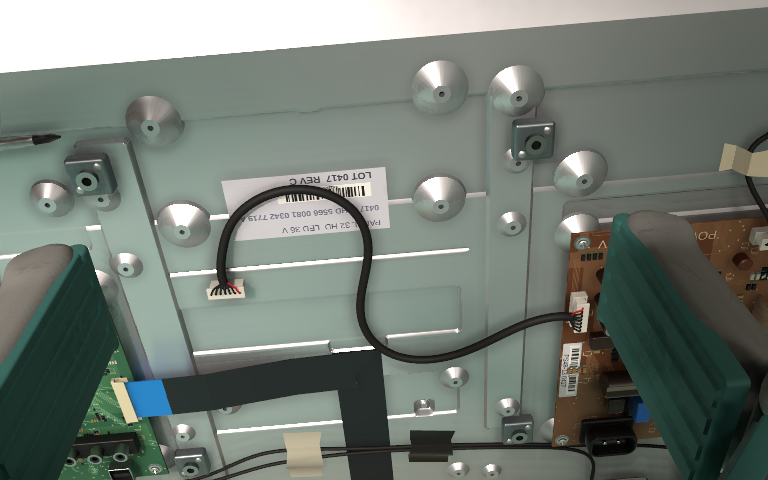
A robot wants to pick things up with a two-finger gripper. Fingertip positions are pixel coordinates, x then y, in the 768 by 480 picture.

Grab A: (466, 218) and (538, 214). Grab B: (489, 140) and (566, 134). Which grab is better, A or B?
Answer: B

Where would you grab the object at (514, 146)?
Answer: [[478, 133], [575, 112]]

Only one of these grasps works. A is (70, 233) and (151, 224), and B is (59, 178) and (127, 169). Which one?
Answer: B

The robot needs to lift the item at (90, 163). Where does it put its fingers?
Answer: [[53, 185], [139, 179]]

